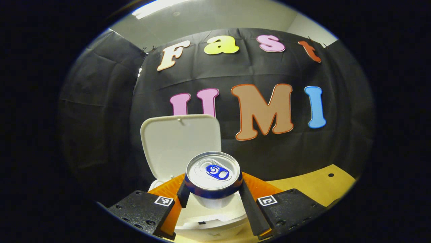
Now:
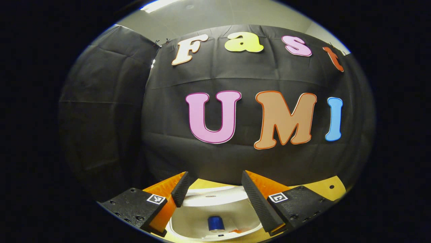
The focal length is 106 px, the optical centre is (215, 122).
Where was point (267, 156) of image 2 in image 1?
[252, 147]
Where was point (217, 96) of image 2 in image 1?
[198, 95]
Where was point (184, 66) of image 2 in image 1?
[168, 71]
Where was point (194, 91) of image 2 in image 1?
[177, 93]
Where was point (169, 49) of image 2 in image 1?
[155, 56]
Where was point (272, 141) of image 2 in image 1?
[253, 132]
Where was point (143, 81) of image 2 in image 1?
[132, 86]
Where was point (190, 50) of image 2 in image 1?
[174, 56]
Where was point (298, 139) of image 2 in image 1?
[280, 128]
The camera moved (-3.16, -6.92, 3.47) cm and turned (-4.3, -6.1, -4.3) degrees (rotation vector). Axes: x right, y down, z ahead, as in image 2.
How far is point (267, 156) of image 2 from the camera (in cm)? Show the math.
Match in image 1: (252, 147)
Lens distortion: too large to triangulate
Estimated depth ≈ 46.5 cm
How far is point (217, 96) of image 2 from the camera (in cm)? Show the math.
Match in image 1: (198, 95)
Lens distortion: too large to triangulate
Estimated depth ≈ 50.6 cm
